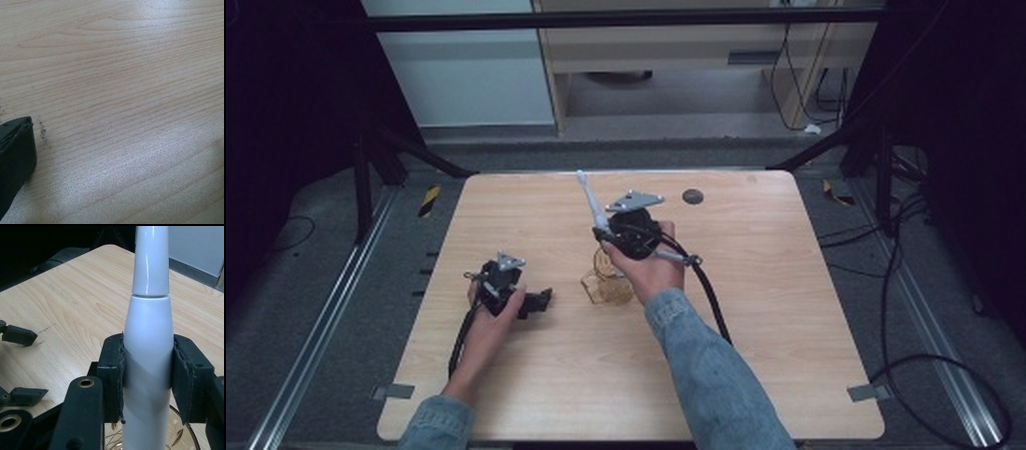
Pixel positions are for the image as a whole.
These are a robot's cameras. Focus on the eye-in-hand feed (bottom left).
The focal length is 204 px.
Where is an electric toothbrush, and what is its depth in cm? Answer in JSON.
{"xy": [148, 342], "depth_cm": 8.6}
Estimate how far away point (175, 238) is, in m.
1.384
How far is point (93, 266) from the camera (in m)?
0.440
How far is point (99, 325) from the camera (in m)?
0.325
